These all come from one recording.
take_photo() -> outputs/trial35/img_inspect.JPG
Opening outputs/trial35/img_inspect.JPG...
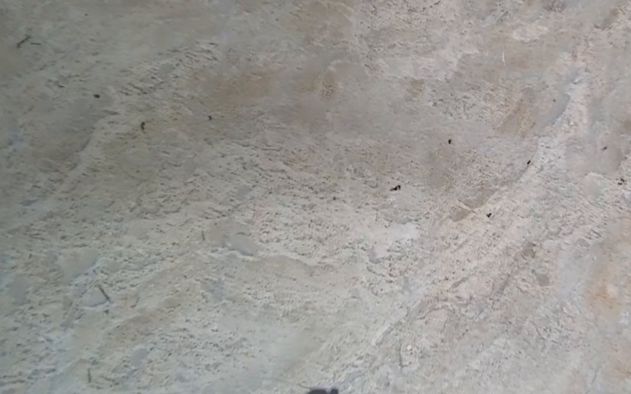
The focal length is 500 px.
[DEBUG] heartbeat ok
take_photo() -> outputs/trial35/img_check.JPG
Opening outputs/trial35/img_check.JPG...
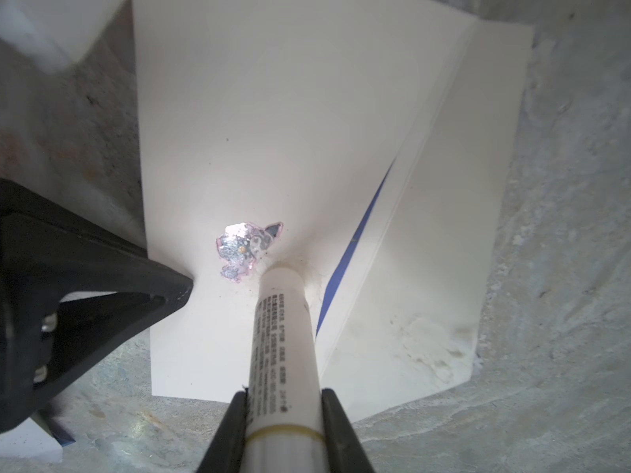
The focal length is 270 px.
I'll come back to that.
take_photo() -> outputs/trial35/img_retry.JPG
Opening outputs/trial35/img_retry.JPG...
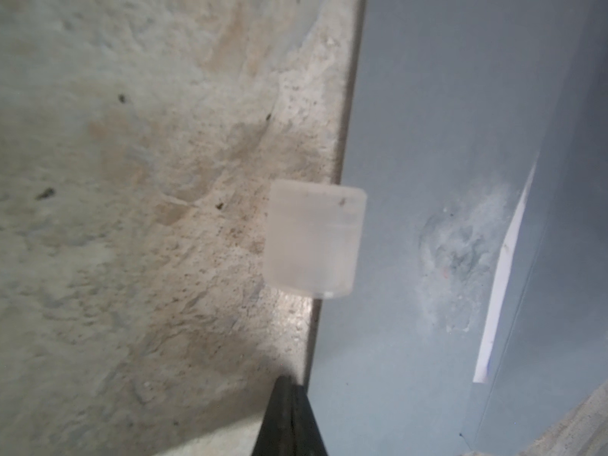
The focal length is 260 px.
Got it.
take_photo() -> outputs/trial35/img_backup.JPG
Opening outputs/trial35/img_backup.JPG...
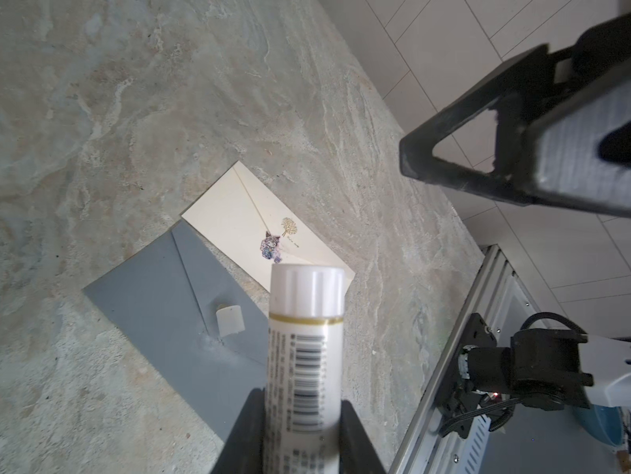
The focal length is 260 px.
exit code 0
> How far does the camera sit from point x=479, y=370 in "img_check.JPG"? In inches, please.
7.1 in.
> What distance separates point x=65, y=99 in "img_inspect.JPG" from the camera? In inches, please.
7.2 in.
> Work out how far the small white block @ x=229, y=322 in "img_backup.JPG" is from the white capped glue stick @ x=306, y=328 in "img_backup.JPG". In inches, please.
8.3 in.
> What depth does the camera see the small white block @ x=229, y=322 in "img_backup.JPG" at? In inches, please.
10.3 in.
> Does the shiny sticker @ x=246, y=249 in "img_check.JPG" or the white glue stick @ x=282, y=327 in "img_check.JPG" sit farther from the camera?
The shiny sticker.
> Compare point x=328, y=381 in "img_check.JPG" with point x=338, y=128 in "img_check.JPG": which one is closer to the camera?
Point x=338, y=128 in "img_check.JPG".
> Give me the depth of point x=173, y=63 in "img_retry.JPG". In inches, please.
2.4 in.
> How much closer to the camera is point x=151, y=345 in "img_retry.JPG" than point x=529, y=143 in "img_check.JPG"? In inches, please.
2.0 in.
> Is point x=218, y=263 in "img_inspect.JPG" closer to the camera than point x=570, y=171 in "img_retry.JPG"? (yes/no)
No.
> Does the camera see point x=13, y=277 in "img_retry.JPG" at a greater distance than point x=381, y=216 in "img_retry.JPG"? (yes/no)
No.
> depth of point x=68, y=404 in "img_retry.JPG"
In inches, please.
2.6 in.
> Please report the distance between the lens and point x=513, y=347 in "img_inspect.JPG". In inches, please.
7.8 in.
